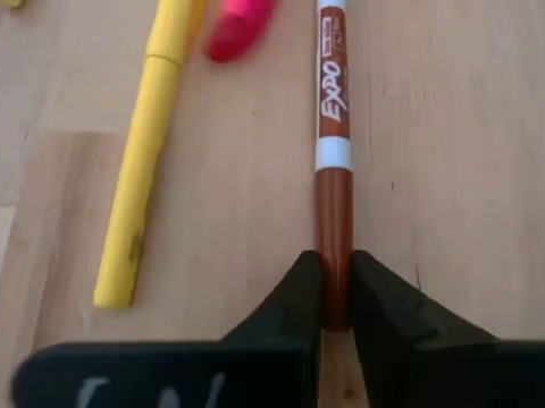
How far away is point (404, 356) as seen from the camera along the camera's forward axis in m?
0.06

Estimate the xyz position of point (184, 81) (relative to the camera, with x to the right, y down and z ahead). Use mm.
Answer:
(-27, -38, 116)

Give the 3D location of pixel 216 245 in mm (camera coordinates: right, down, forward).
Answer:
(-15, 11, 104)

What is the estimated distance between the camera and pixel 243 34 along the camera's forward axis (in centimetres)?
11.6

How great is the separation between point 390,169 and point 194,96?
6.3 cm

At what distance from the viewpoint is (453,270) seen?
10.0 centimetres

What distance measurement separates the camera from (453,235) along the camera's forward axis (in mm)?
103

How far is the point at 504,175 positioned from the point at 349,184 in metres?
0.05

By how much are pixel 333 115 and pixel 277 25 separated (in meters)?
0.04

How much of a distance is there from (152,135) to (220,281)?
0.147ft

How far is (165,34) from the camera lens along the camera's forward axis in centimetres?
11.1

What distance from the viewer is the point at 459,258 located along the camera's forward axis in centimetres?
10.1

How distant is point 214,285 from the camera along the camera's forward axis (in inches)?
3.98

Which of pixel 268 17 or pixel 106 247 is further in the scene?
pixel 268 17

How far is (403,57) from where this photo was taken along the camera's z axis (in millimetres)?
117

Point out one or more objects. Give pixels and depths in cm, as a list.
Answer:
- brown cap (334, 103): 10.6 cm
- thin yellow marker (148, 149): 10.4 cm
- pink highlighter (242, 26): 11.6 cm
